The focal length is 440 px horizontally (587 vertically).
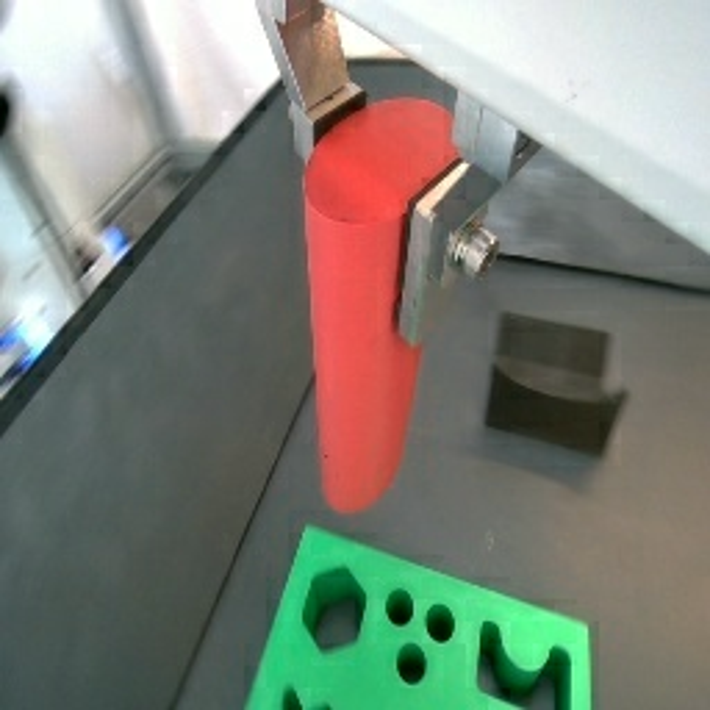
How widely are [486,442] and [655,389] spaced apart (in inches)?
7.67

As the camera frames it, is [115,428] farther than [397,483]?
No

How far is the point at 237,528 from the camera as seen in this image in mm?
434

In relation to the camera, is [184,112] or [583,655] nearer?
[583,655]

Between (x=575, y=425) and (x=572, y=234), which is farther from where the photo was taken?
(x=572, y=234)

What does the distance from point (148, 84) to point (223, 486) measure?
838 millimetres

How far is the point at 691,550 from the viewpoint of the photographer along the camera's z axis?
381 mm

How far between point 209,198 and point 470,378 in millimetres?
345

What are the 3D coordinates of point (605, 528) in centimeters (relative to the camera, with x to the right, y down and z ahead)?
(24.2, 11.9, 40.1)

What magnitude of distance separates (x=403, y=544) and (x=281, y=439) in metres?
0.162

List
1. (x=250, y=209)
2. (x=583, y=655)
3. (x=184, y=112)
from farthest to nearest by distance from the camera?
(x=184, y=112) > (x=250, y=209) > (x=583, y=655)

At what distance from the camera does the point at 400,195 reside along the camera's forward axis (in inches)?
4.82

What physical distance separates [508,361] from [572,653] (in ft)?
0.850

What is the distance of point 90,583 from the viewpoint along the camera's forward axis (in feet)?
1.137

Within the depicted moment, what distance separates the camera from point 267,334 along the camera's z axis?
20.12 inches

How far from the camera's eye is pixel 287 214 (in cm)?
57.2

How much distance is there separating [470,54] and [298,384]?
0.453 m

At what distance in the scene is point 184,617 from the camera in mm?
385

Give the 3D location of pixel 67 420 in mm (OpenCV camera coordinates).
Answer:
(-236, 39, 364)

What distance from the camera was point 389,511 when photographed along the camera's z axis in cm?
43.8

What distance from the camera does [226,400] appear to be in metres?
0.458

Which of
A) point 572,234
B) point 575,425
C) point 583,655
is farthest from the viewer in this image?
point 572,234

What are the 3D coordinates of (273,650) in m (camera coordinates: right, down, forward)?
(-0.057, 0.169, 0.333)
